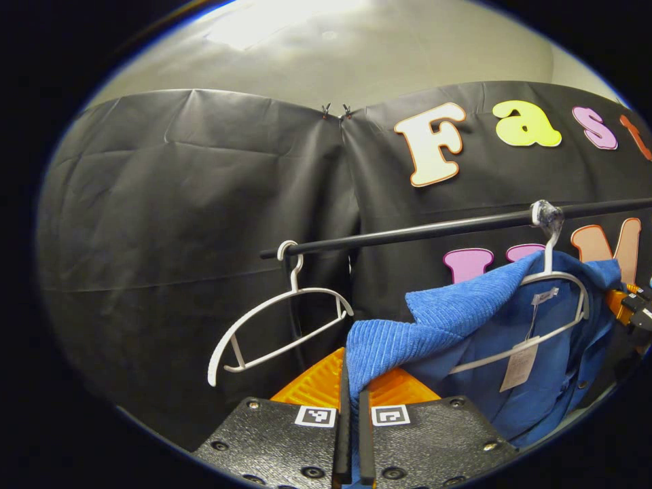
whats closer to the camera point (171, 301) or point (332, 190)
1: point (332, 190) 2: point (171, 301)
2
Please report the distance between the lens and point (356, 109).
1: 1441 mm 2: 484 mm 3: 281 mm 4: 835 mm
4
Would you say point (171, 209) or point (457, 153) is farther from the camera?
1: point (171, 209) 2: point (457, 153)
2
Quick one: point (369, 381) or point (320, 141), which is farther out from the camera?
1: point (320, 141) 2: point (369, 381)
1
